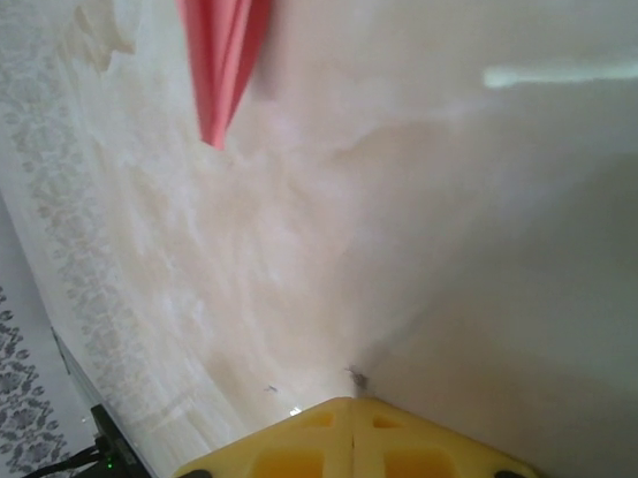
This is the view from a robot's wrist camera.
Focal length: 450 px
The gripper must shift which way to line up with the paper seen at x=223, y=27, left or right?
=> left
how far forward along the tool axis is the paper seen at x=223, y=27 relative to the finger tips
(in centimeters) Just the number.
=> 1.5
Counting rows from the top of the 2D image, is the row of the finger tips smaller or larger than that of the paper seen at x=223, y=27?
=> larger
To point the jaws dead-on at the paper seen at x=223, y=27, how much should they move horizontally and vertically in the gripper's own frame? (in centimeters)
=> left by 2.2, up by 7.3
